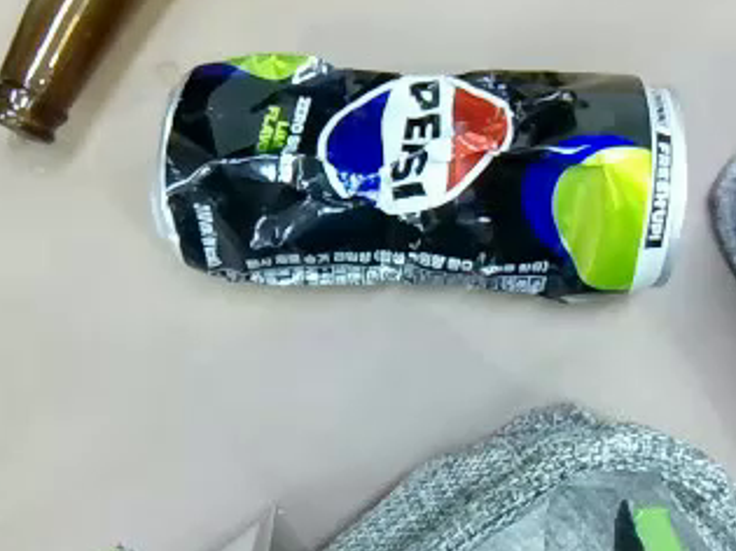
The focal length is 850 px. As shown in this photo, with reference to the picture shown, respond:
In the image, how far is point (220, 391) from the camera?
252 mm

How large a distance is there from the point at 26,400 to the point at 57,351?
0.065 ft

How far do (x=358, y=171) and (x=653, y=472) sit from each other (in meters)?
0.099

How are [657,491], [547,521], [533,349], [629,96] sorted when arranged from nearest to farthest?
[657,491] < [629,96] < [547,521] < [533,349]

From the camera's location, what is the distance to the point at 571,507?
217 millimetres

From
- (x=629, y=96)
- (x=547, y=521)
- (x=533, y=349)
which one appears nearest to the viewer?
(x=629, y=96)

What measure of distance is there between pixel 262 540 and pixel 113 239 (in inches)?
4.24

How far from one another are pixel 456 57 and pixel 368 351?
0.312 ft

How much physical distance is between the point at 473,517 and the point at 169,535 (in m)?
0.123

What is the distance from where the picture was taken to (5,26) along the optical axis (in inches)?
11.06

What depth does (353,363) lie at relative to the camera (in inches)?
9.79

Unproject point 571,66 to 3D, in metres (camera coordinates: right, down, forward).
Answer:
(0.064, -0.065, 0.255)

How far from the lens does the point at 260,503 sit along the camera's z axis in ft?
0.806

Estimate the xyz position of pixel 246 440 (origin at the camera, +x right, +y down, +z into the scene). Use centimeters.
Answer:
(-3.6, 4.9, 24.9)

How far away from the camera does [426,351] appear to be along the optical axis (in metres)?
0.247

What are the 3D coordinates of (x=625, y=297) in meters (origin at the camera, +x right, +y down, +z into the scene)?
(0.076, 0.006, 0.242)

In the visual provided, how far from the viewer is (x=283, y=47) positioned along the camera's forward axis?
26.7 centimetres

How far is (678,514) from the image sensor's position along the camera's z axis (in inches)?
6.63

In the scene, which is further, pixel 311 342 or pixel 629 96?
pixel 311 342

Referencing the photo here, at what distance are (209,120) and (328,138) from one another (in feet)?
0.101

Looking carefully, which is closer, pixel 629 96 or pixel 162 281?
pixel 629 96

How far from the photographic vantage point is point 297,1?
268 mm

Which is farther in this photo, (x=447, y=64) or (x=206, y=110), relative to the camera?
(x=447, y=64)
